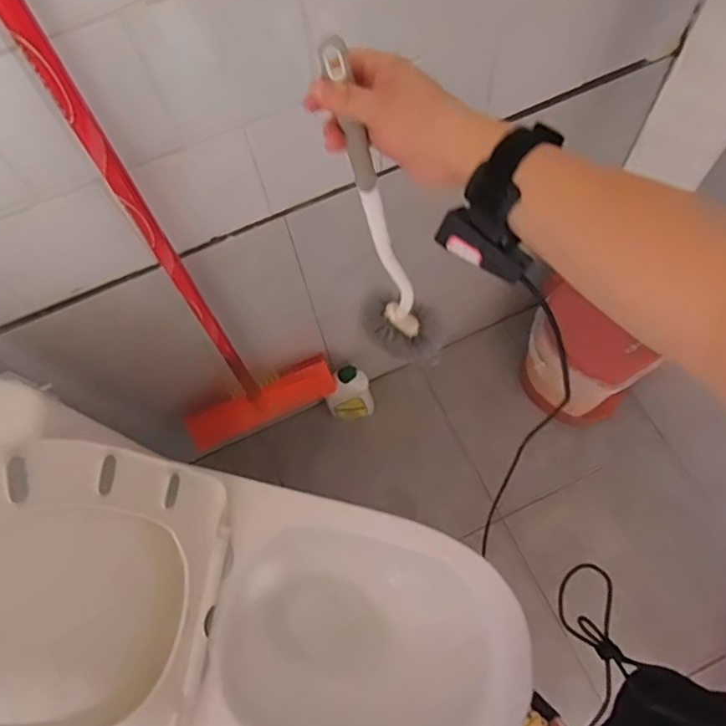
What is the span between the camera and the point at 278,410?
1.121 meters

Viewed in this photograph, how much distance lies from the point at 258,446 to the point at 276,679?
1.461 feet

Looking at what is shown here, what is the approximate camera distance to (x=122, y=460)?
0.660 meters

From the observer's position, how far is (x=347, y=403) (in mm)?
1251

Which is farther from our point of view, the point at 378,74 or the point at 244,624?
the point at 244,624

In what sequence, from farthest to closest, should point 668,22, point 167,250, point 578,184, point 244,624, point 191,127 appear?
point 244,624 → point 668,22 → point 167,250 → point 191,127 → point 578,184

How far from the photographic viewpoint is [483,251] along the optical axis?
415 millimetres

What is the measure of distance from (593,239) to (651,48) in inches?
24.23

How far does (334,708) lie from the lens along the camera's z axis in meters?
0.888

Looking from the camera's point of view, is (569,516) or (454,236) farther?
(569,516)

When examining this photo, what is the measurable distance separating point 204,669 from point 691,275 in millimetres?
767

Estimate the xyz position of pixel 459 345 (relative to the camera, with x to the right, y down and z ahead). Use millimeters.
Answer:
(227, -43, 1366)

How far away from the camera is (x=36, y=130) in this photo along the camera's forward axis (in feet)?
1.638

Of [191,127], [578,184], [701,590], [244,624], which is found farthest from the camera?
[701,590]

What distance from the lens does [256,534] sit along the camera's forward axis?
902 mm

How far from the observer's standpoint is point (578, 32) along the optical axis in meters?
0.798

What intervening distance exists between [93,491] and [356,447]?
2.319ft

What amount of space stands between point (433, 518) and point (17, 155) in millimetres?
1010

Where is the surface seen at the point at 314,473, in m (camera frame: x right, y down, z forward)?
(-0.103, 0.232, 1.230)

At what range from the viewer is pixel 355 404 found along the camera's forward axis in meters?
1.252

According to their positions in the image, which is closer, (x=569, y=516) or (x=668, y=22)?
(x=668, y=22)

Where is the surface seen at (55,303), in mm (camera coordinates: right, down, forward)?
(-370, -72, 701)

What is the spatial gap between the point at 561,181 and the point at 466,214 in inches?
3.49
